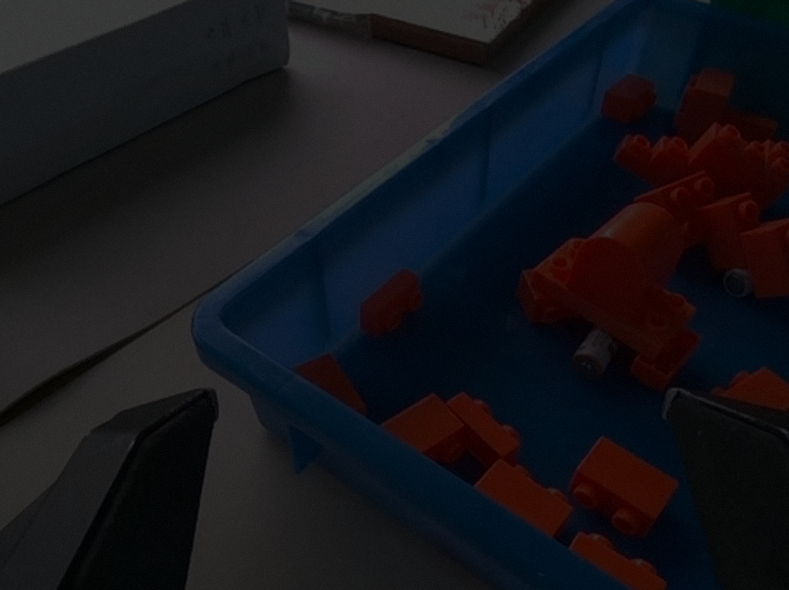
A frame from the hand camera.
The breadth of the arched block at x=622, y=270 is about 4 centimetres.
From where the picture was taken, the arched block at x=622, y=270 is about 25 centimetres away.
